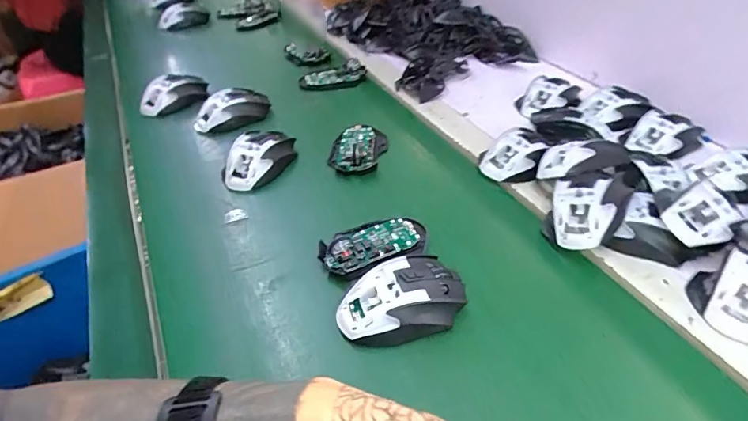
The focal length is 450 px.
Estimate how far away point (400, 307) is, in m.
0.384
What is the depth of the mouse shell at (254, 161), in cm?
58.1
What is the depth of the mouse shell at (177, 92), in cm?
72.1
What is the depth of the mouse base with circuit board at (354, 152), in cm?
61.0
